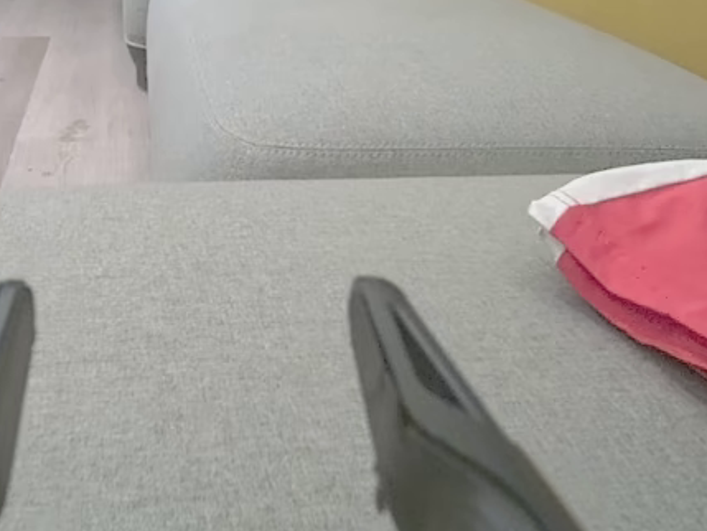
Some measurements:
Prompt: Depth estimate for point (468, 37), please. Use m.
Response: 0.88

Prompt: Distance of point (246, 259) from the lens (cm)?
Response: 36

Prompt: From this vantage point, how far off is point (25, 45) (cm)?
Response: 211

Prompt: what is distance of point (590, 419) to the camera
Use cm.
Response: 29

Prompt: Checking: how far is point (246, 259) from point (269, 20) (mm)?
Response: 636

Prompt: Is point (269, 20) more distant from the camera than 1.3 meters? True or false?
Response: False

